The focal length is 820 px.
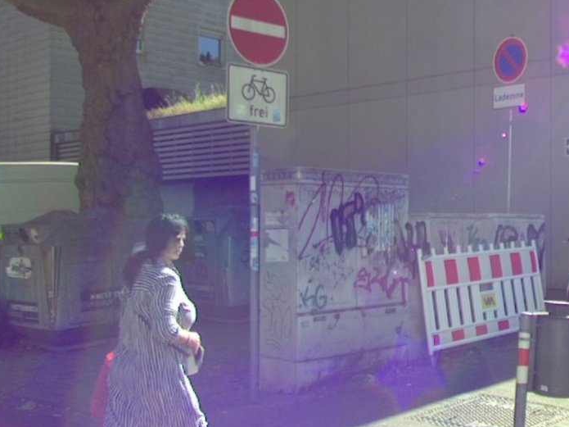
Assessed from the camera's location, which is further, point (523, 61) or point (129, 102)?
point (129, 102)

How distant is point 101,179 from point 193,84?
15783 mm

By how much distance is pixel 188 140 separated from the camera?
23.4 m

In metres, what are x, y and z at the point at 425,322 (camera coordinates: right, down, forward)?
(1.39, 1.03, 7.86)

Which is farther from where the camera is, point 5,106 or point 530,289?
point 5,106

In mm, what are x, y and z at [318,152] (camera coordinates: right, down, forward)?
(812, -1314, 18035)

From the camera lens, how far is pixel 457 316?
315 inches

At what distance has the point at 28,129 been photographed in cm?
2845

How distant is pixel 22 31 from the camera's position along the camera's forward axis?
28905mm

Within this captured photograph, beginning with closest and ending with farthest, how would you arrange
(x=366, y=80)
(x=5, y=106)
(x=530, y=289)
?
(x=530, y=289) < (x=366, y=80) < (x=5, y=106)

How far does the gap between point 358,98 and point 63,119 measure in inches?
534

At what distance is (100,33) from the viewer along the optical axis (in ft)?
49.8

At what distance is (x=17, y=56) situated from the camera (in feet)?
95.9

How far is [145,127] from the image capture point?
15.8 metres

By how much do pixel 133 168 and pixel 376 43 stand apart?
17.7ft

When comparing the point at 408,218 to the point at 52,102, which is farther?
the point at 52,102

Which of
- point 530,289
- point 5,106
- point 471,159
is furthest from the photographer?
point 5,106

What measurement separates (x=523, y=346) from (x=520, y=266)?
86 centimetres

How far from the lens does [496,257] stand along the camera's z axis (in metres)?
8.58

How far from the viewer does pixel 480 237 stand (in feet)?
27.9

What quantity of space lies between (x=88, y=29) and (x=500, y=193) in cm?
783

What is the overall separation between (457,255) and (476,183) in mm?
6872

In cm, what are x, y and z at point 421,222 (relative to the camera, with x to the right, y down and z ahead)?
(135, 8, 788)
